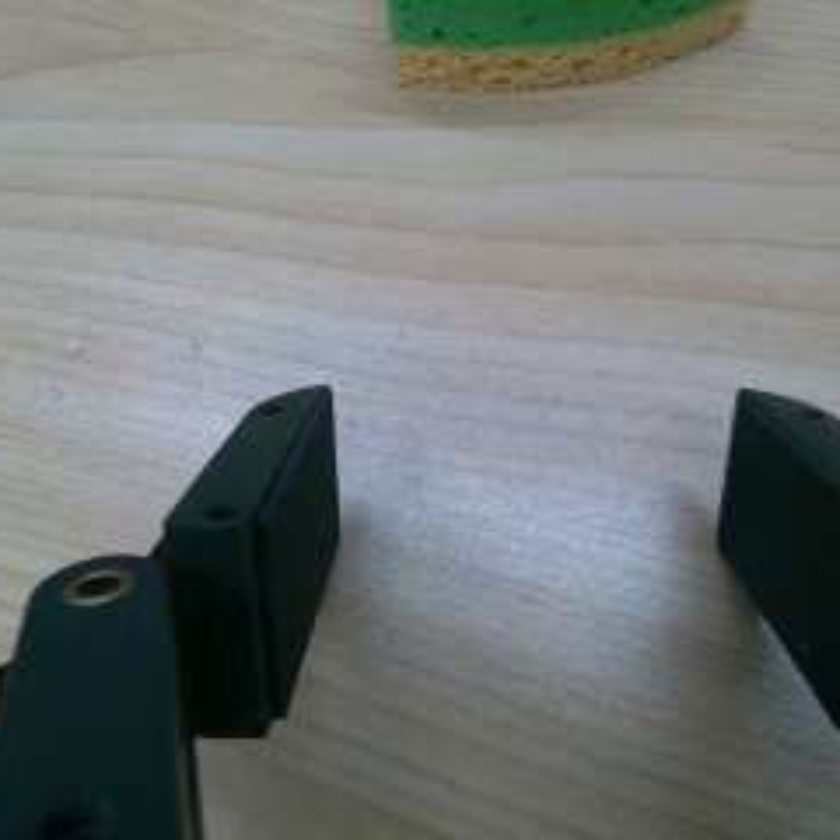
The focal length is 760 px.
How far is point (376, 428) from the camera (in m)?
0.117
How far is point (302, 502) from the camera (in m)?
0.079
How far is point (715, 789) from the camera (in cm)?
9.3
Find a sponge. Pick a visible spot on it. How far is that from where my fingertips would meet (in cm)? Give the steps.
Where the fingertips would meet: pixel (528, 464), depth ≈ 11.2 cm
Sponge: pixel (477, 43), depth ≈ 14.5 cm
Ahead = object depth - fingertip depth = 14.5 - 11.2 = 3.3 cm
Right of the fingertips ≈ -0.7 cm
Down from the fingertips ≈ -7.9 cm
Total distance = √(ahead² + right² + down²) = √(3.3² + (-0.7)² + (-7.9)²) = 8.6 cm
